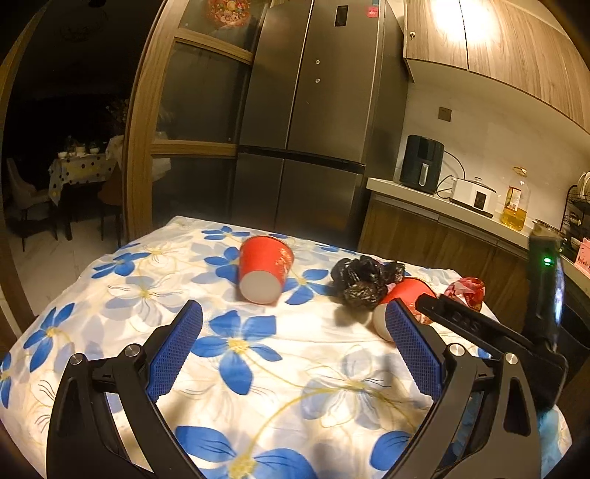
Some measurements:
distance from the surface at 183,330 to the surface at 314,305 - 22 centimetres
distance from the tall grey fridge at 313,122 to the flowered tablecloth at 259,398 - 97 centimetres
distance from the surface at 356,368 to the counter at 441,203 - 82 centimetres
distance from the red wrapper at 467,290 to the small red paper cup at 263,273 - 35 centimetres
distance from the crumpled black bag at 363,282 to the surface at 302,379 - 16 centimetres
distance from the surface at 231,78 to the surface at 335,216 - 101 centimetres
